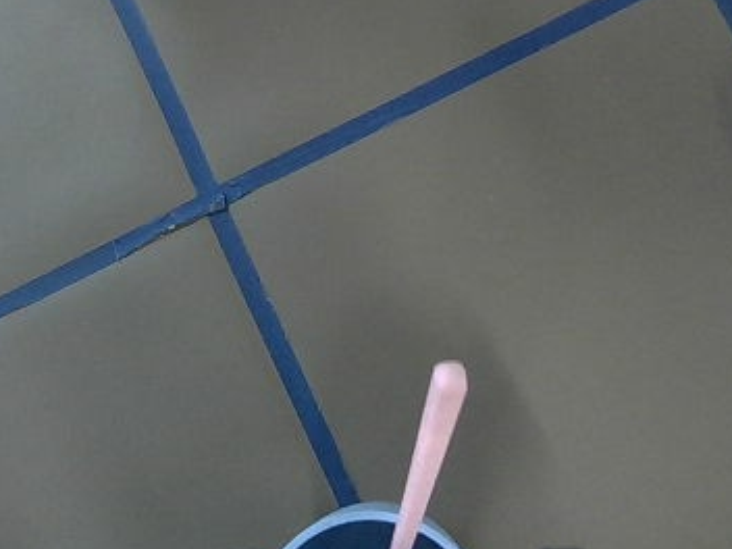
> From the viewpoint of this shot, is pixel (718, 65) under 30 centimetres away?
Nope
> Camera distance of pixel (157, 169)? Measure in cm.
43.8 centimetres
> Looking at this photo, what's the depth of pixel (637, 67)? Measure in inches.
16.8 inches
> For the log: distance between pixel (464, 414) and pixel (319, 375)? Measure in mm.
65 millimetres
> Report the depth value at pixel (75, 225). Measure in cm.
43.8 centimetres
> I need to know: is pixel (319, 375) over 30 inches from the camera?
Nope
